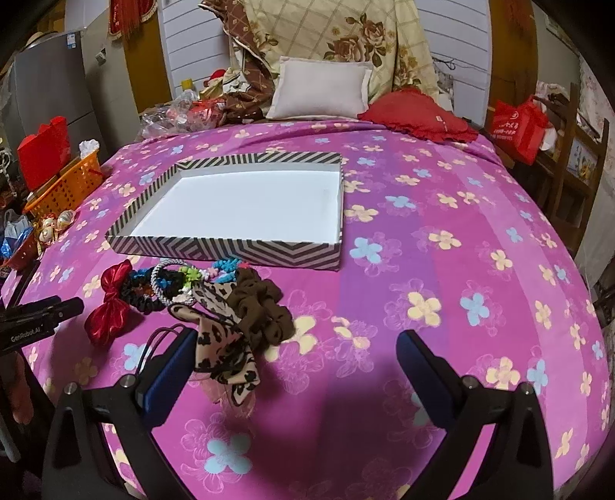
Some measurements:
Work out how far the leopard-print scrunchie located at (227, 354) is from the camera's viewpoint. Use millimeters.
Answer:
127 mm
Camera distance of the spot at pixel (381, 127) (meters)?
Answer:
0.577 m
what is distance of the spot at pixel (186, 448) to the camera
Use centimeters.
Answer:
12.3 cm
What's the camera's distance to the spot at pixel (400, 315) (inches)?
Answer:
7.6 in
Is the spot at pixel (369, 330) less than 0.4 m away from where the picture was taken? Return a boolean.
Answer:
True
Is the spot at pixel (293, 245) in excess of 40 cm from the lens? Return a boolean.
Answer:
False
